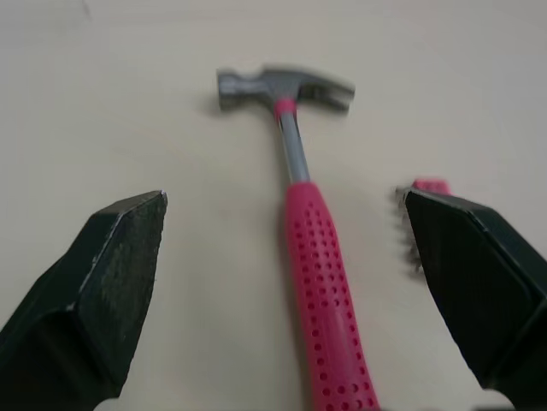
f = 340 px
(1) Find the depth of the hammer at pixel [320, 274].
Solution: 5.3 in
(2) Find the depth of the spot at [104, 287].
Solution: 2.4 in
(3) Find the depth of the spot at [133, 224].
Solution: 2.9 in
(4) Find the depth of the spot at [278, 194].
Solution: 6.7 in
